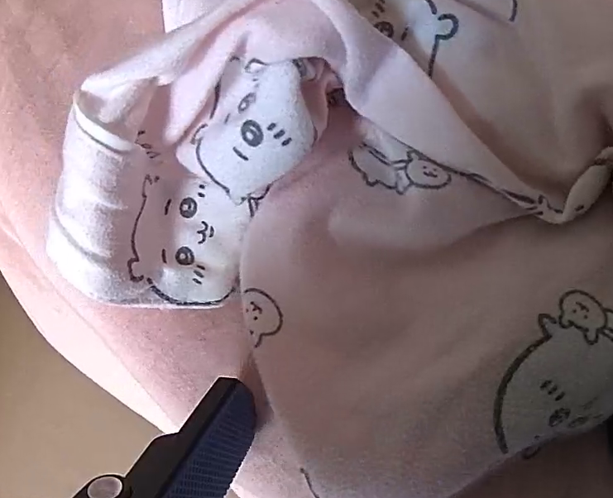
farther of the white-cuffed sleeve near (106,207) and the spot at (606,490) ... white-cuffed sleeve near (106,207)
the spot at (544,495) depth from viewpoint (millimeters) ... 82
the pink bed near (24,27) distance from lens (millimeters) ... 183
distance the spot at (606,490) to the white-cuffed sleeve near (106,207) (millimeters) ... 116
